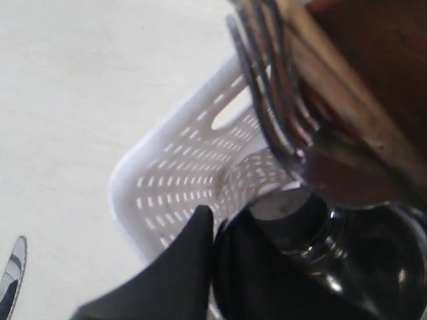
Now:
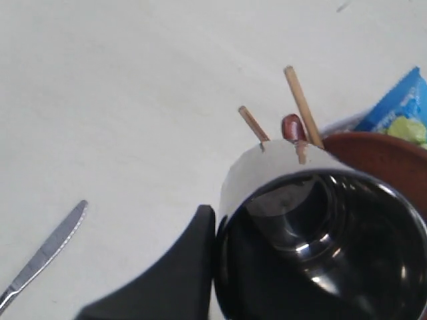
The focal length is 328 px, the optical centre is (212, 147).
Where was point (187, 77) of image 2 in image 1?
[93, 29]
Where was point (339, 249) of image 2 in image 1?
moved
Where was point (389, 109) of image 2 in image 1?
out of view
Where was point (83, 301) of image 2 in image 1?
out of view
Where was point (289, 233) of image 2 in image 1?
moved
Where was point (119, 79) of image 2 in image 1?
[14, 68]
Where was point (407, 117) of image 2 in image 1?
out of view
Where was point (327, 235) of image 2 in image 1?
moved
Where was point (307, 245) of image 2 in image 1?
moved
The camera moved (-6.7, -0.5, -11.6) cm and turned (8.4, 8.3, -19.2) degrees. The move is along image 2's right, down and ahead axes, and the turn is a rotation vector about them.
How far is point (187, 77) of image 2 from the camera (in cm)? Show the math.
Match in image 1: (93, 29)
Lens distortion: small
With the camera's turn undone = (93, 29) rotated by (-8.4, -8.3, 19.2) degrees = (83, 35)
Parallax in x = 83 − 187 = -104 px
Pixels from centre = 83 − 212 = -129 px
Depth = (focal length × move right − pixels from centre × move ahead) ÷ parallax = (328 × (-6.7) − (-129) × (-11.6)) ÷ (-104) = (-2197.6 − 1496.4) ÷ (-104) = -3694 ÷ (-104) = 35.5 cm
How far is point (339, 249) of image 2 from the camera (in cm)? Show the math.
Match in image 1: it moved, so can't triangulate
Estimated depth ≈ 14.5 cm
